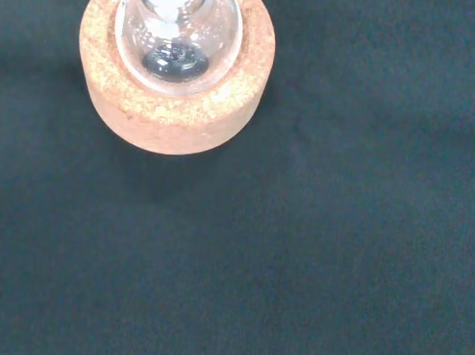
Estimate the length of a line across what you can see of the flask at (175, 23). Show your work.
Real span ≈ 4.9 cm
Edge pixels: (115, 23), (241, 23)
Span in pixels = 241 − 115 = 126 px
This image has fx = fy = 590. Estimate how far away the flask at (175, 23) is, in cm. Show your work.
Distance = focal length × real span ÷ span in pixels = 590 × 4.9 ÷ 126 = 22.9 cm
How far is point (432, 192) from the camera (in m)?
0.25
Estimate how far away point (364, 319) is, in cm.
22.9
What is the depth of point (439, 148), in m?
0.25
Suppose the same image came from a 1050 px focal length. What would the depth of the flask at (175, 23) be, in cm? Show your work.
Distance = focal length × real span ÷ span in pixels = 1050 × 4.9 ÷ 126 = 40.8 cm
